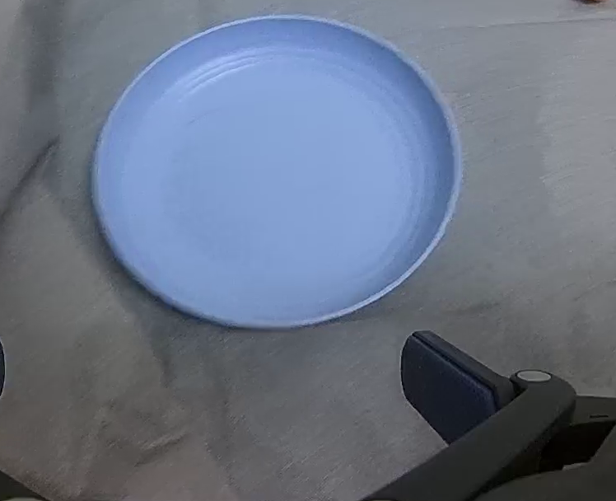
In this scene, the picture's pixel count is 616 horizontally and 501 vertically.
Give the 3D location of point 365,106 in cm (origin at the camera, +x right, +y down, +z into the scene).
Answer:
(3.5, -8.5, 35.7)

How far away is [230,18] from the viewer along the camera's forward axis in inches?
15.88

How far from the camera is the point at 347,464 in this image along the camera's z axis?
288 millimetres

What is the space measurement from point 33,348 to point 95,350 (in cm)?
3.0

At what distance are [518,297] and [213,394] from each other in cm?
16.6

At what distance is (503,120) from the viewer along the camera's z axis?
360 millimetres

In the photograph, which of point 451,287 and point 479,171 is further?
point 479,171

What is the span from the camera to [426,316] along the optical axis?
31.4cm

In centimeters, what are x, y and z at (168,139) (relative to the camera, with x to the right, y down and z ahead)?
(-8.2, -6.5, 35.1)

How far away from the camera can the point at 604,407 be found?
96 mm

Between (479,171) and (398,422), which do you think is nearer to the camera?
(398,422)

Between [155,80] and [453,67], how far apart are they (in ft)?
0.628

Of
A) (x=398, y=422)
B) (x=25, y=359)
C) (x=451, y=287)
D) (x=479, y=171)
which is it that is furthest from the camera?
(x=479, y=171)

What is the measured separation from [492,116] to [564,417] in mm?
301

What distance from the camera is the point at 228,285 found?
316 millimetres

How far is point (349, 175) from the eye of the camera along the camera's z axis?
1.125 feet

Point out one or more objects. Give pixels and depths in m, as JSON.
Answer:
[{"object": "empty blue plate", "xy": [277, 175], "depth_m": 0.345}]

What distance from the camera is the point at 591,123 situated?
1.171 feet
